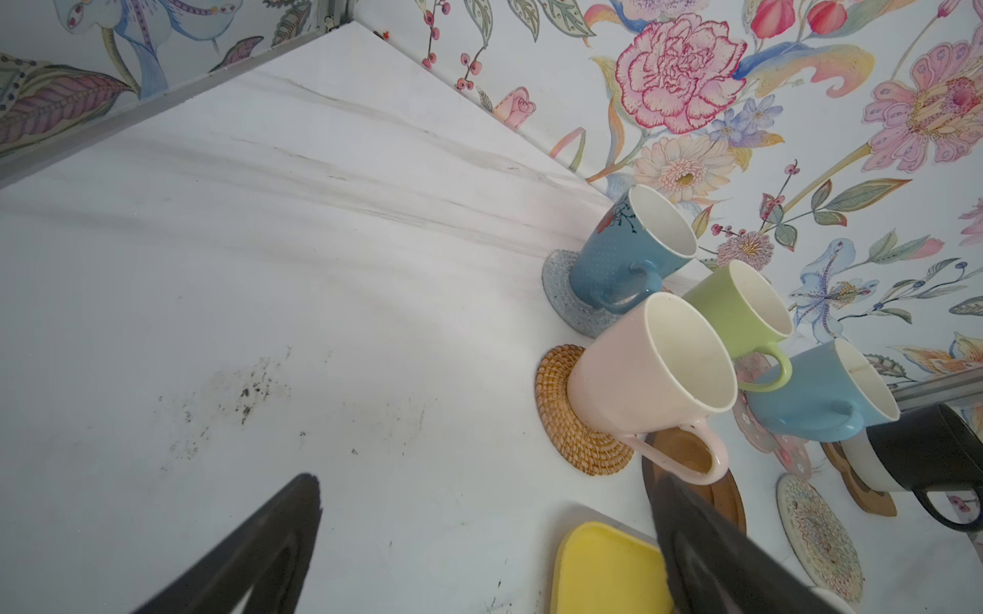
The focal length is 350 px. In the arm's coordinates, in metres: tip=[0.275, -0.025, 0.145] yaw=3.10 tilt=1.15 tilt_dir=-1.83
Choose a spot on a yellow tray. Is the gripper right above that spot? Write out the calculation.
Yellow tray: pixel (609, 574)
Where the gripper would land: (377, 535)
Offset right in the image ≈ 0.162 m
Offset up in the image ≈ -0.018 m
Image right, in the arm's axes = (cos(yaw), sin(yaw)) = (cos(3.10), sin(3.10)) = (-0.999, 0.042)
Image up, in the arm's axes = (-sin(yaw), cos(yaw)) = (-0.042, -0.999)
Move = offset right * image right + offset up * image up = 0.162 * (-0.999, 0.042) + (-0.018) * (-0.042, -0.999) = (-0.161, 0.025) m
Target = tip + move = (0.275, -0.025) + (-0.161, 0.025) = (0.114, 0.000) m
Distance to move = sqrt((-0.161)^2 + 0.025^2) = 0.163 m
Lined up (within 0.02 m)? 0.163 >= 0.02, so no
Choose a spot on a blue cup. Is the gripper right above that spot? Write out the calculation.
Blue cup: pixel (640, 246)
Where the gripper would land: (377, 535)
Offset right in the image ≈ 0.165 m
Offset up in the image ≈ 0.192 m
Image right, in the arm's axes = (cos(yaw), sin(yaw)) = (cos(3.10), sin(3.10)) = (-0.999, 0.042)
Image up, in the arm's axes = (-sin(yaw), cos(yaw)) = (-0.042, -0.999)
Move = offset right * image right + offset up * image up = 0.165 * (-0.999, 0.042) + 0.192 * (-0.042, -0.999) = (-0.173, -0.185) m
Target = tip + move = (0.275, -0.025) + (-0.173, -0.185) = (0.102, -0.210) m
Distance to move = sqrt((-0.173)^2 + (-0.185)^2) = 0.253 m
Lined up (within 0.02 m)? 0.253 >= 0.02, so no
